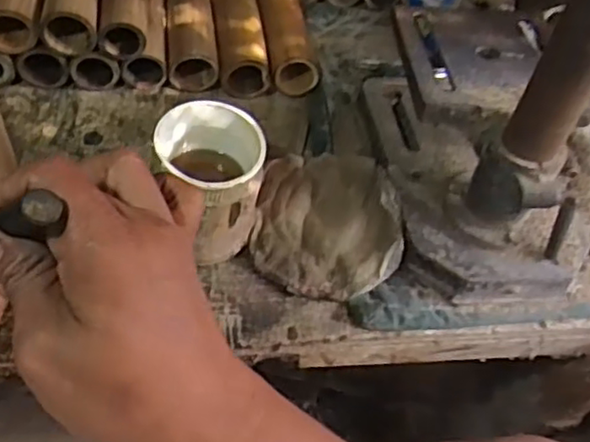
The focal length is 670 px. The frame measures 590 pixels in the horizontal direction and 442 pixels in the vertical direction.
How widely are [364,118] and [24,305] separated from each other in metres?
0.553

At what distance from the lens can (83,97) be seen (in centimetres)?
72.7

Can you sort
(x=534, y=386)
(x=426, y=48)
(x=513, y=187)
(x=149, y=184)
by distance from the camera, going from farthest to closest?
(x=534, y=386) → (x=426, y=48) → (x=513, y=187) → (x=149, y=184)

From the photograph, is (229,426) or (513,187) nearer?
(229,426)

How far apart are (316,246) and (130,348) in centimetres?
41.2

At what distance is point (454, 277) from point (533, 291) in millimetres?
80

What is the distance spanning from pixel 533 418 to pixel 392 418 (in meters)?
0.263

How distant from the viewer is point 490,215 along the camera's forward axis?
0.620 meters

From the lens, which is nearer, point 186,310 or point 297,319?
point 186,310

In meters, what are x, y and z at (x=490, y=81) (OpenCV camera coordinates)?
(0.179, -0.129, 0.631)

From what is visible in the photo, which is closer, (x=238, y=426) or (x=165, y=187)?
(x=238, y=426)

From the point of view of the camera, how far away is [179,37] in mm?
748

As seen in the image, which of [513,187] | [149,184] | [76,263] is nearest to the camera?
[76,263]

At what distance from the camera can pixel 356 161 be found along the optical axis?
27.86 inches

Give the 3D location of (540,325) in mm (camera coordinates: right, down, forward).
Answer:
(218, 93, 625)

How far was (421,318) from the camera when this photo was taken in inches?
23.87

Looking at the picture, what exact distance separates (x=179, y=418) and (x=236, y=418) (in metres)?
0.024

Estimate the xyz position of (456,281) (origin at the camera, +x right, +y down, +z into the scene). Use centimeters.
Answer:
(14.0, 5.2, 60.3)

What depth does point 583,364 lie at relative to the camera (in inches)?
26.81

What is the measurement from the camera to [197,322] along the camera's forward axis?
0.827ft

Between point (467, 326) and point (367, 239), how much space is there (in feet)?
0.382

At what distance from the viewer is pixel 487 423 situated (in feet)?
2.973

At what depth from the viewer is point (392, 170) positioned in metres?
0.675
